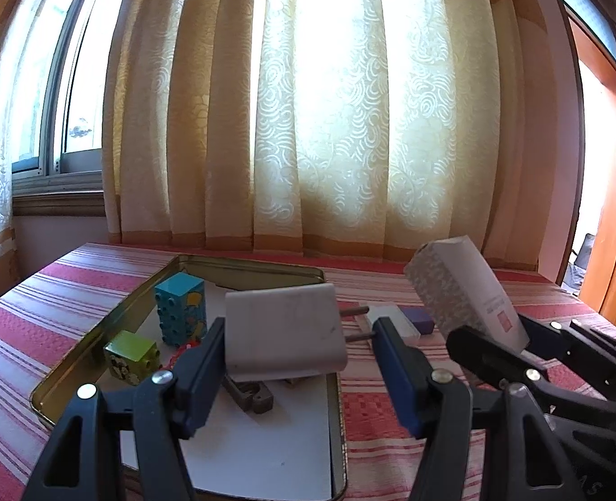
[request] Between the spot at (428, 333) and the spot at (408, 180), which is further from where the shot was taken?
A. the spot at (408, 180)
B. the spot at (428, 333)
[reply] A. the spot at (408, 180)
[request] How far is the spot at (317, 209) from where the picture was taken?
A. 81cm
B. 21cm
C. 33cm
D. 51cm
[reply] D. 51cm
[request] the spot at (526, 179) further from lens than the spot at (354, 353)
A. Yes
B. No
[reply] A. Yes
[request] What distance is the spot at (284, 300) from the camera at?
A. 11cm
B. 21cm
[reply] A. 11cm
